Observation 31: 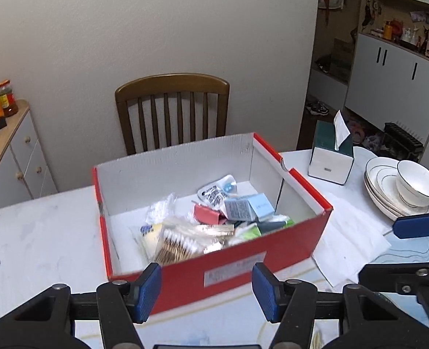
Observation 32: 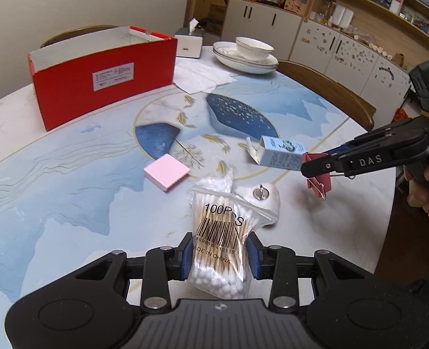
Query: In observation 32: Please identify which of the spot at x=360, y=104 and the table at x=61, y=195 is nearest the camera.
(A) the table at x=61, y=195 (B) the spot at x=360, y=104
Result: (A) the table at x=61, y=195
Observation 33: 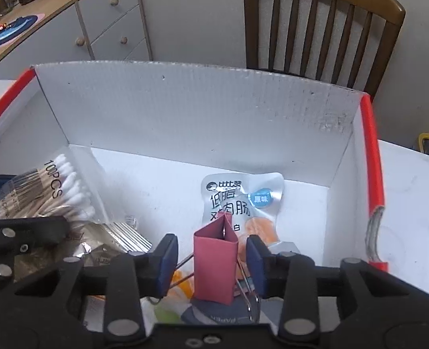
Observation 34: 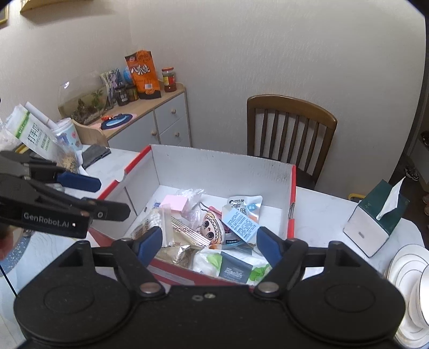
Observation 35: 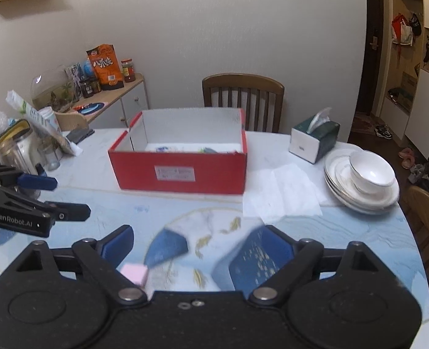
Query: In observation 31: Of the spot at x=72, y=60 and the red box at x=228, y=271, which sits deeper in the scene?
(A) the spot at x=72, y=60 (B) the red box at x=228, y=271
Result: (A) the spot at x=72, y=60
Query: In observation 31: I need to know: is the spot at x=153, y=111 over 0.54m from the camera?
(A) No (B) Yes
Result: (B) Yes
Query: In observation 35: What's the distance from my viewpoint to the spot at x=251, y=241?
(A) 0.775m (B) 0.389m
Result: (B) 0.389m
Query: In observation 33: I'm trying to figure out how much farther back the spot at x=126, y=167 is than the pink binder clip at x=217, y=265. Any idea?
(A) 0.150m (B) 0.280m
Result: (A) 0.150m
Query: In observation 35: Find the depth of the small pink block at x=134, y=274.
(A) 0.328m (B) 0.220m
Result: (A) 0.328m
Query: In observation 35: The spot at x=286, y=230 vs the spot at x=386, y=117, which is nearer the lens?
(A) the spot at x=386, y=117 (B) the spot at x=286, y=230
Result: (B) the spot at x=286, y=230
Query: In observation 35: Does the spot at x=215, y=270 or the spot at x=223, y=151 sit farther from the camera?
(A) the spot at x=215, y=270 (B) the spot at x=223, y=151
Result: (B) the spot at x=223, y=151
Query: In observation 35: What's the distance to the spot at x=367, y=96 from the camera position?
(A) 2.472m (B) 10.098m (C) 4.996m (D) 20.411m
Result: (A) 2.472m
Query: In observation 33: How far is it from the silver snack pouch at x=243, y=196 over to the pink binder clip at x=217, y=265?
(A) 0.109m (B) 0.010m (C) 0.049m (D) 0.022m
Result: (A) 0.109m
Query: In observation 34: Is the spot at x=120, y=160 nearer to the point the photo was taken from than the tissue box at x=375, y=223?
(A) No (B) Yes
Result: (A) No
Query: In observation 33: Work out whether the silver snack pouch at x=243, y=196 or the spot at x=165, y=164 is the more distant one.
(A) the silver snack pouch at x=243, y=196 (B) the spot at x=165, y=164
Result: (B) the spot at x=165, y=164
